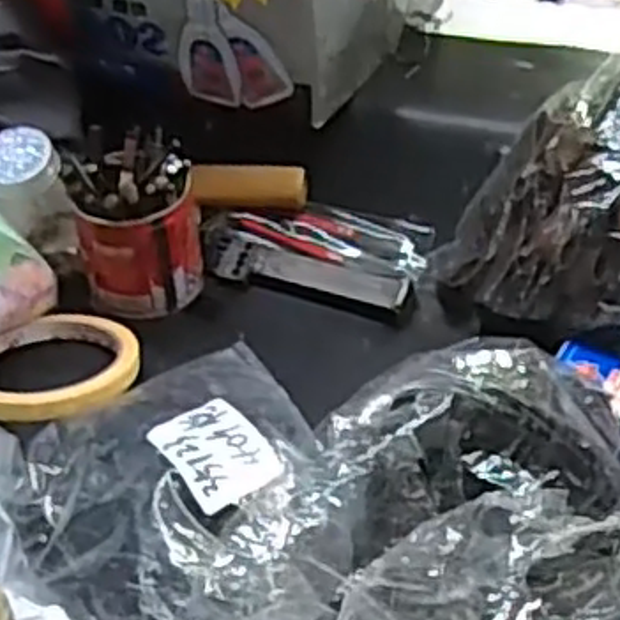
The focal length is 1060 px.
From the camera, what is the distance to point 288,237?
2.003 ft

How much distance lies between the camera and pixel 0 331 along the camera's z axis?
0.545 meters

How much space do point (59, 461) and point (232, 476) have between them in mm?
90

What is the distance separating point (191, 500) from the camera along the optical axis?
43.5cm

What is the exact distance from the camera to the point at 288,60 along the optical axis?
568 mm

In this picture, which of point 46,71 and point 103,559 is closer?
point 103,559

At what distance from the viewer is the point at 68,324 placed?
0.583 meters

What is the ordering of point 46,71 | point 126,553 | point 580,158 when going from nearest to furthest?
1. point 126,553
2. point 580,158
3. point 46,71

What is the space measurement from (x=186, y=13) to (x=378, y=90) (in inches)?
4.94

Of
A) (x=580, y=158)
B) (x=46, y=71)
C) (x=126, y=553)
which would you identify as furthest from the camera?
(x=46, y=71)

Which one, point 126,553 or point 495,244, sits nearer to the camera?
point 126,553

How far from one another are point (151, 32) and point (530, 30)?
0.254 meters

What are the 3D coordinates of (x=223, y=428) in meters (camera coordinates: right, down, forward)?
(-0.038, 0.052, 0.461)

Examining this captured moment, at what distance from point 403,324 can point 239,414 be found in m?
0.138

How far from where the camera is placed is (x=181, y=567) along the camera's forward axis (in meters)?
0.416

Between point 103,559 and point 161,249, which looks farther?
point 161,249

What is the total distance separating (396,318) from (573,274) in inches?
3.86

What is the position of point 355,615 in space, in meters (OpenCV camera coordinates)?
(0.017, 0.112, 0.385)

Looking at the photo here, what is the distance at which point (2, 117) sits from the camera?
0.576m

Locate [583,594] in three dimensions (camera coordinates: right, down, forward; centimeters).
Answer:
(8.3, 8.6, 31.6)

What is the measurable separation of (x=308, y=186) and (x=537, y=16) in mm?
210

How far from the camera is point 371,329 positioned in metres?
0.573

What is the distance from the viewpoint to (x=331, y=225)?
24.11 inches
